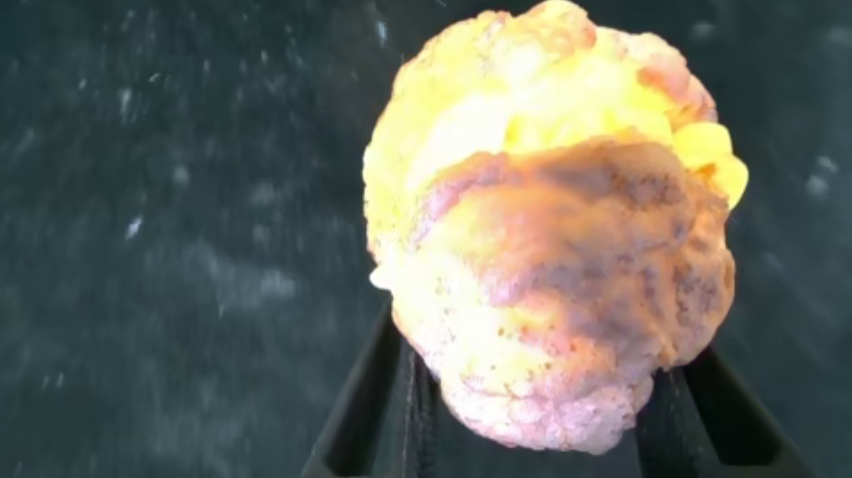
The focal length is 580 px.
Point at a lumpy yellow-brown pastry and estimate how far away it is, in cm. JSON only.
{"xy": [554, 171], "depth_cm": 7.1}
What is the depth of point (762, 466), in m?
0.075
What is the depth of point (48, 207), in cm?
12.9
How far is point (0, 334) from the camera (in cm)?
13.8
